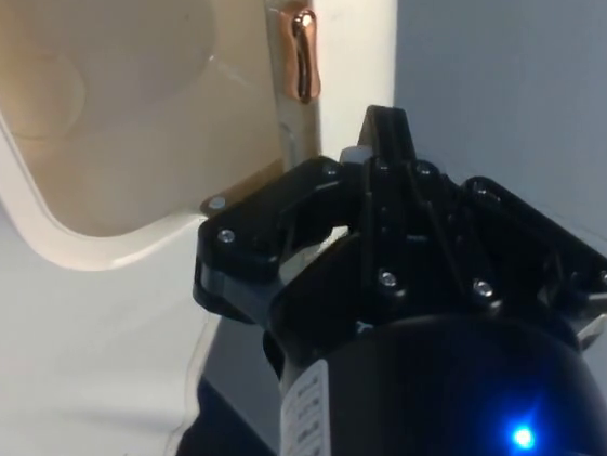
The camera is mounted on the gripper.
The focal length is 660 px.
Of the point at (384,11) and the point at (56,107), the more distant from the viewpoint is the point at (56,107).
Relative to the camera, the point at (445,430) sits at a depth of 10.4 cm.
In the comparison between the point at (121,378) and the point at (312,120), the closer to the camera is the point at (312,120).
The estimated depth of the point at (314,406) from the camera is 11.8 cm.
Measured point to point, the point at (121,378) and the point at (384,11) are 49.5 cm apart.
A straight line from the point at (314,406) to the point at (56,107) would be 43.8 cm long.
